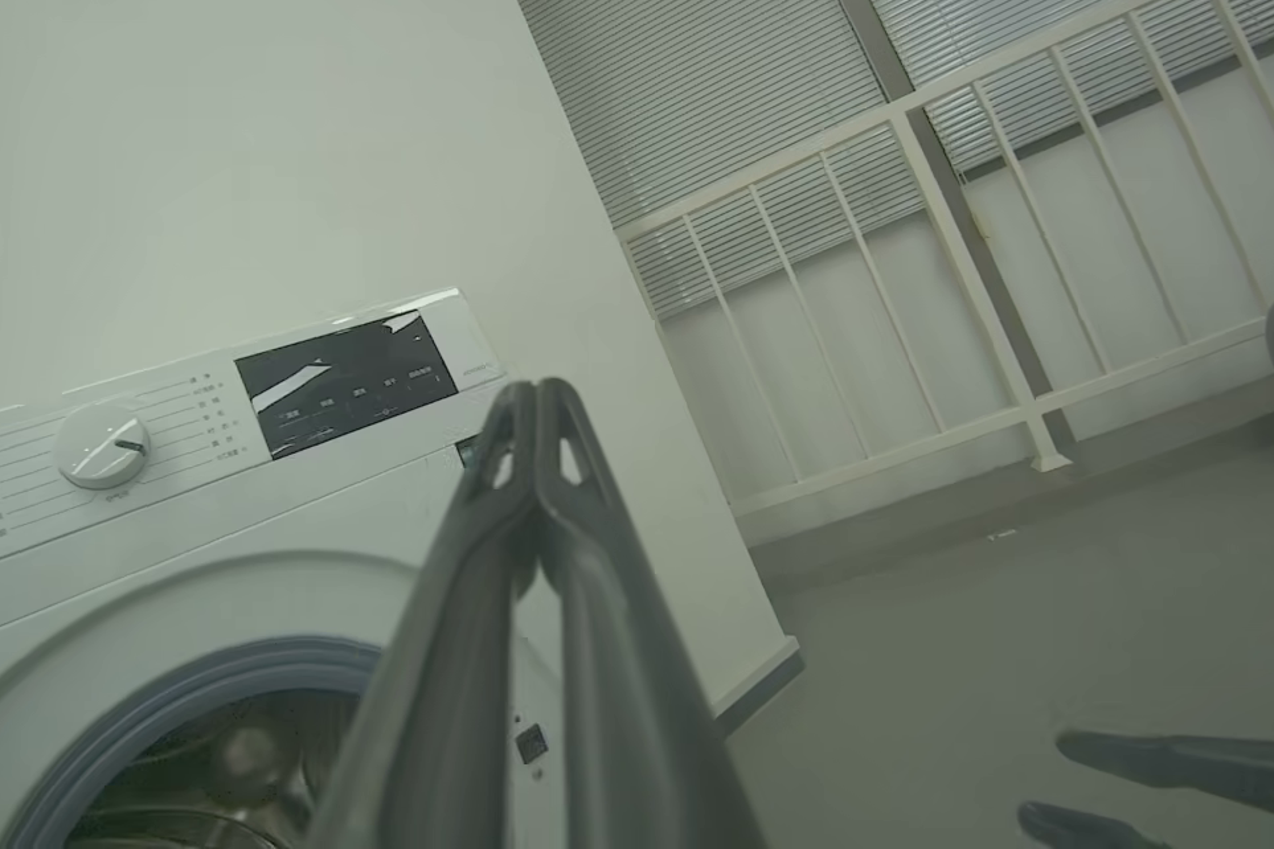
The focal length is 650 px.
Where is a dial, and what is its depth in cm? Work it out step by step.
Location: (103, 448)
Edges: (101, 404), (101, 489)
Size in pixels = 489 - 404 = 85 px
Actual size: about 5.7 cm
Distance from the camera = focal length * actual size / size in pixels = 650 * 5.7 / 85 = 43.6 cm
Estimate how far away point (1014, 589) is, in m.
1.335
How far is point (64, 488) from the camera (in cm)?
42.0
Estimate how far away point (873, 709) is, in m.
1.150
